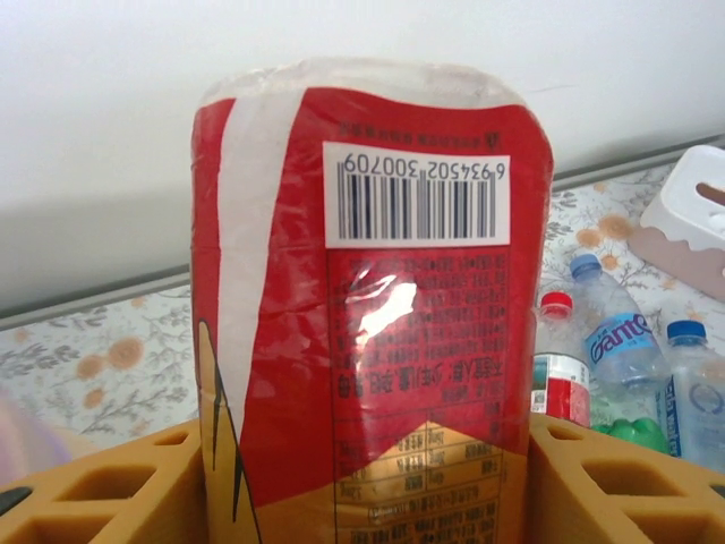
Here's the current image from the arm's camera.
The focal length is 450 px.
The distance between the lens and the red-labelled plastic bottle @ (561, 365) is 410 mm.
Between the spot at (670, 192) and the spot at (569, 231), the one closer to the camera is the spot at (670, 192).
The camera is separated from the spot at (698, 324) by 443 mm.
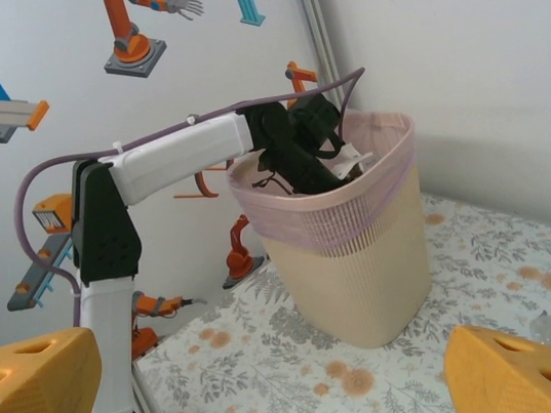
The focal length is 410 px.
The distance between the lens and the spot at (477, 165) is 841 mm.
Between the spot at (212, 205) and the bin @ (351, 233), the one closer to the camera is the bin @ (351, 233).
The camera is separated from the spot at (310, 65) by 955 mm.
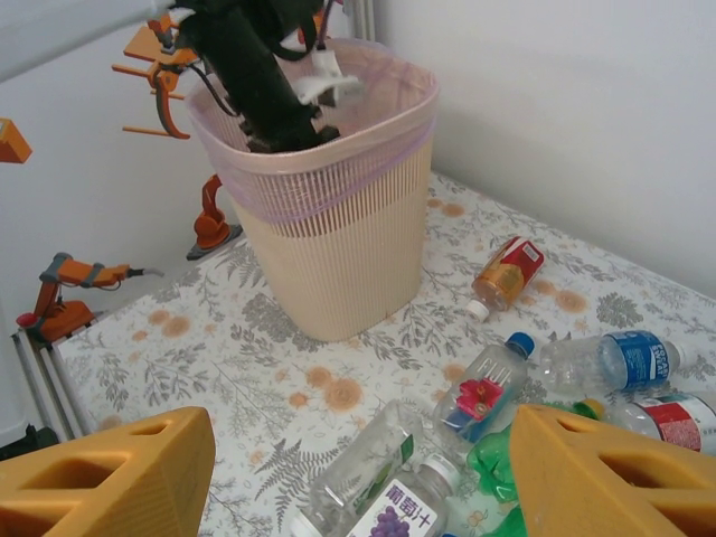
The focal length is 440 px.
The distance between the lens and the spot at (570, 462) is 68 mm.
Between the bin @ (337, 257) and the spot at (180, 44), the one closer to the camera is the spot at (180, 44).
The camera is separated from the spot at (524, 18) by 644 mm.
